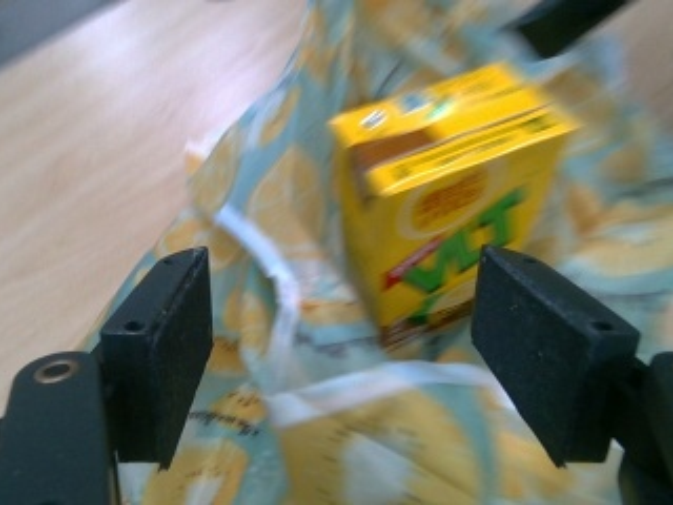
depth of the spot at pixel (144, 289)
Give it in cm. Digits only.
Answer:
8.1
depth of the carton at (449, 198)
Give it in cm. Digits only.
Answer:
15.1
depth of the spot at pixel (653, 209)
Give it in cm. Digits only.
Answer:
25.4
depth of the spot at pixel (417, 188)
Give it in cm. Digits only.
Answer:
14.0
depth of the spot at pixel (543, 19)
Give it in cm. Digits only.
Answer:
21.0
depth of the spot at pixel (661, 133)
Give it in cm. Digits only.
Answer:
28.3
